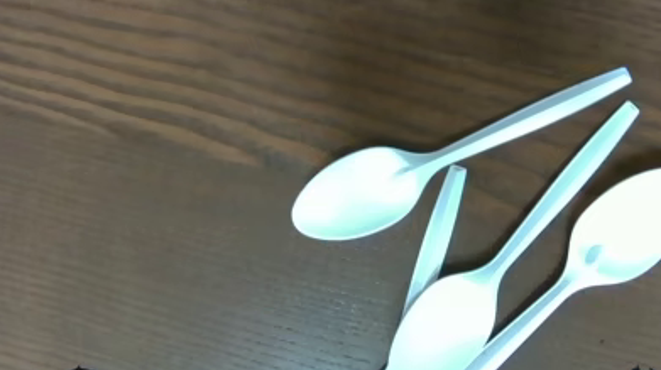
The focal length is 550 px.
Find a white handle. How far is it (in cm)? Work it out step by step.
Location: (579, 97)
Edges: (427, 163), (629, 75)
Apparent span = √((629 − 427)² + (163 − 75)²) = 220 px
Actual span ≈ 10.2 cm
Distance from the camera = focal length × actual span / apparent span = 550 × 10.2 / 220 = 25.5 cm
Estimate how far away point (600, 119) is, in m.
0.25
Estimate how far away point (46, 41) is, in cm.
27.5
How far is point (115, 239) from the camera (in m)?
0.27
